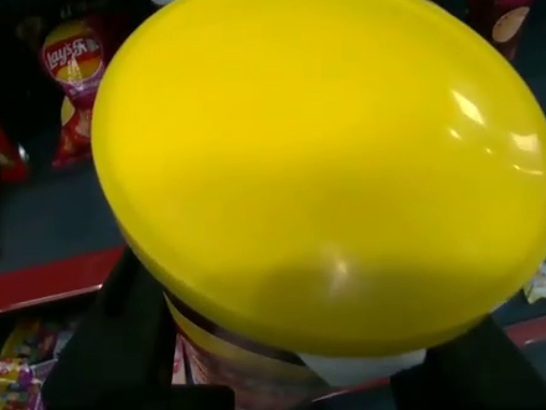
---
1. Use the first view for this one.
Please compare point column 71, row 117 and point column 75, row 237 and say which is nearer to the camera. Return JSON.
{"answer": "point column 75, row 237"}
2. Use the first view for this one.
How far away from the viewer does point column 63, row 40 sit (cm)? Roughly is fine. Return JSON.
{"answer_cm": 48}
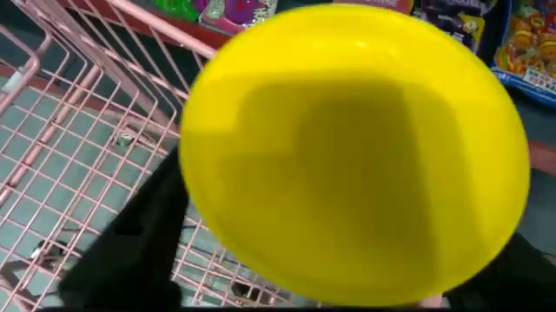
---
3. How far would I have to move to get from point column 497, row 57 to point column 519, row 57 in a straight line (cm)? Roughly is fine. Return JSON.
{"answer_cm": 3}
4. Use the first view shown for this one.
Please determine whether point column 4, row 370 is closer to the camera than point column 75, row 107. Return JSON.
{"answer": false}
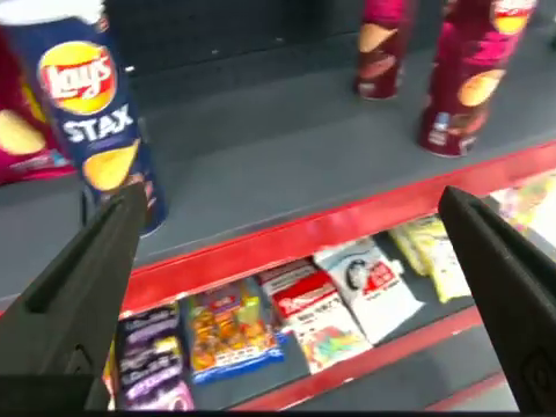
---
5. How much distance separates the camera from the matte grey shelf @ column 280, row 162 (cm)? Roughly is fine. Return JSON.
{"answer_cm": 43}
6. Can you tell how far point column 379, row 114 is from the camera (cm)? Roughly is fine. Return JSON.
{"answer_cm": 51}
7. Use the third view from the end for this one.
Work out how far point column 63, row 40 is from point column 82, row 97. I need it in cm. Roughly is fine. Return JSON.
{"answer_cm": 7}
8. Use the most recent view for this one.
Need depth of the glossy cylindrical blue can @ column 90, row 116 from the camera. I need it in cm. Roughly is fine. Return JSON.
{"answer_cm": 27}
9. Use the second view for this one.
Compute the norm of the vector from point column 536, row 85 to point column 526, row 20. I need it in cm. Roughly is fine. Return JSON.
{"answer_cm": 11}
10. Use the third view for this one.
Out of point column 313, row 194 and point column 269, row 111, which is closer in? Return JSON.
{"answer": "point column 313, row 194"}
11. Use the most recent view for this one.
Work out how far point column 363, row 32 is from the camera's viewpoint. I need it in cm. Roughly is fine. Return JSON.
{"answer_cm": 51}
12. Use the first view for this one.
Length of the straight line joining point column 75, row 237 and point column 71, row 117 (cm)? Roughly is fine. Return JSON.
{"answer_cm": 18}
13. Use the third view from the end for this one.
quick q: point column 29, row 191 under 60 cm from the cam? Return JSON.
{"answer": true}
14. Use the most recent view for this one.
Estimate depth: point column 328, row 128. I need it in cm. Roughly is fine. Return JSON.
{"answer_cm": 49}
